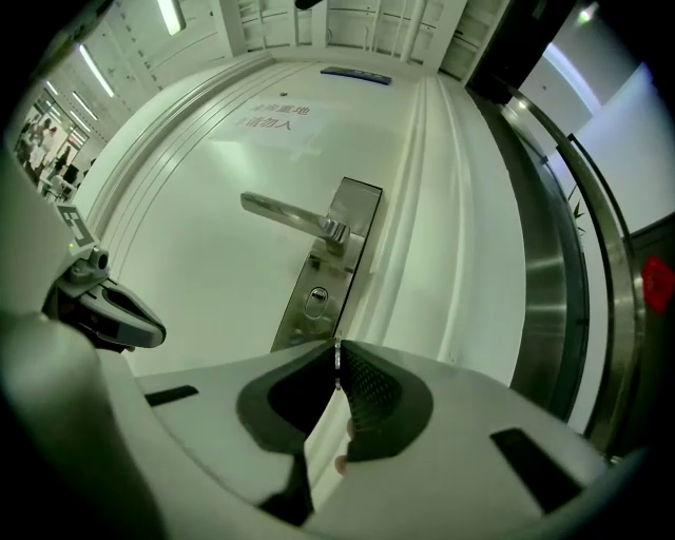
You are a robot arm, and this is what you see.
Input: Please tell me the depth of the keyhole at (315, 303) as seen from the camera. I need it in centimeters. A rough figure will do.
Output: Roughly 19 cm.
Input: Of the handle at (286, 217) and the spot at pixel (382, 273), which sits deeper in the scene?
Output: The farther one is the spot at pixel (382, 273).
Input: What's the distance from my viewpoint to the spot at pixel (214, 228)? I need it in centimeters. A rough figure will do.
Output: It's roughly 22 cm from the lens.
